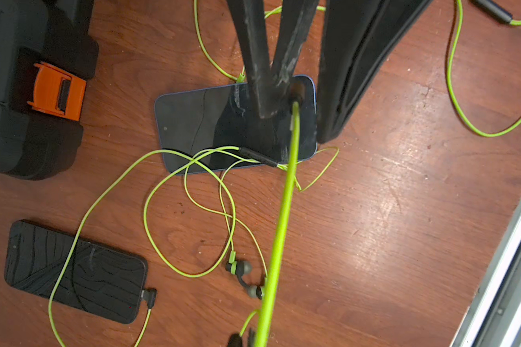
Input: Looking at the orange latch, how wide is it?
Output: 1.6 in.
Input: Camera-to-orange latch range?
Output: 8.6 in.
